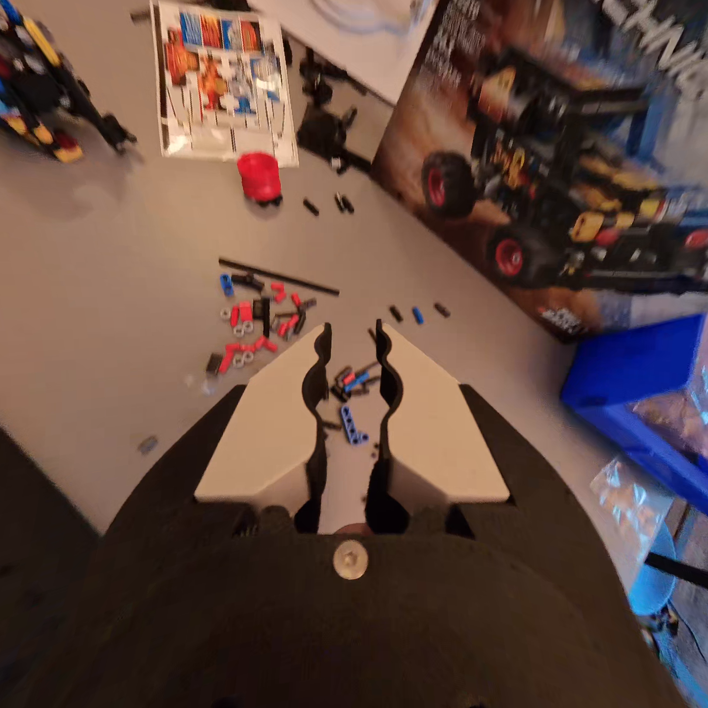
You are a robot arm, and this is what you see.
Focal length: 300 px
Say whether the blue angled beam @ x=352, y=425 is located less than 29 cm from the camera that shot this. yes
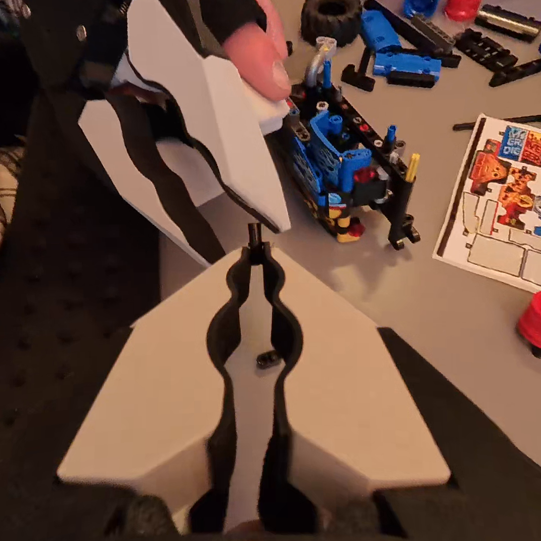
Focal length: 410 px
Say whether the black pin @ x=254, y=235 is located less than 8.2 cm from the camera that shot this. no
